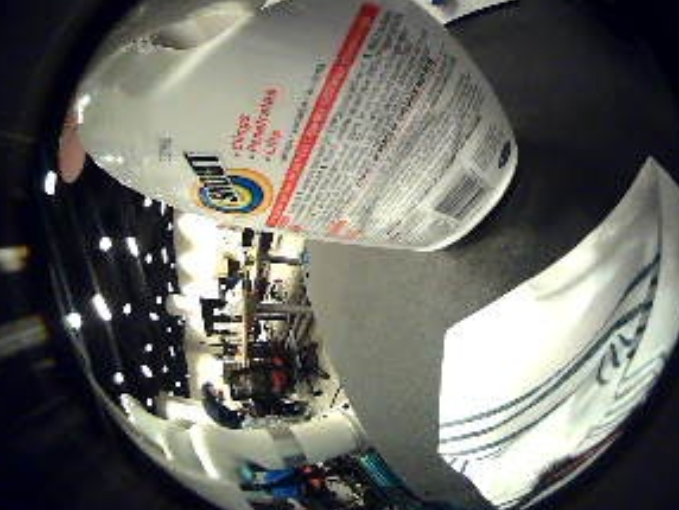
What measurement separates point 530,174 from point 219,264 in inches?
260.20

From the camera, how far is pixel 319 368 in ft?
6.42

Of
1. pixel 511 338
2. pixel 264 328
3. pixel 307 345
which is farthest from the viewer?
pixel 264 328

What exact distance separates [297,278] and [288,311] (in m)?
0.86

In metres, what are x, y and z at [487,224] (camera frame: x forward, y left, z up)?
(0.104, -0.111, 0.019)

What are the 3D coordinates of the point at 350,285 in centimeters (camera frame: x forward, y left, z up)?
(25.7, -1.4, -4.4)

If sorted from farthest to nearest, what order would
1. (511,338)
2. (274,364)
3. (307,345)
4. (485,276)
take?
(307,345), (274,364), (485,276), (511,338)

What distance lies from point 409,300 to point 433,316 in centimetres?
3.0

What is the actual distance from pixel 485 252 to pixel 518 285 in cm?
3.5

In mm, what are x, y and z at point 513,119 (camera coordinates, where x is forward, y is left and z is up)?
(73, -141, 107)

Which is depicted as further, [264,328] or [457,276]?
[264,328]

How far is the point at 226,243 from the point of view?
216.37 inches

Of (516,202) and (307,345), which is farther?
(307,345)

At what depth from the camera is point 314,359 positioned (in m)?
2.06

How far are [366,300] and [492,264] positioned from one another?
150 mm

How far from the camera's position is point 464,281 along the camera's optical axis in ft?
0.39

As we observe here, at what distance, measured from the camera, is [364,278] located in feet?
0.76

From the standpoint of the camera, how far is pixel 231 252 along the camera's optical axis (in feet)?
18.42

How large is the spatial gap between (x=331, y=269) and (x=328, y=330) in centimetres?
10.2

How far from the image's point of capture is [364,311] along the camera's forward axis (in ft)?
0.73

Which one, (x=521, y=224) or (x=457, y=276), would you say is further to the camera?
(x=457, y=276)

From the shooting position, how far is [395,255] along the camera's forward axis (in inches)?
7.44

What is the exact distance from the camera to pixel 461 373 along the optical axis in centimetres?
8.7
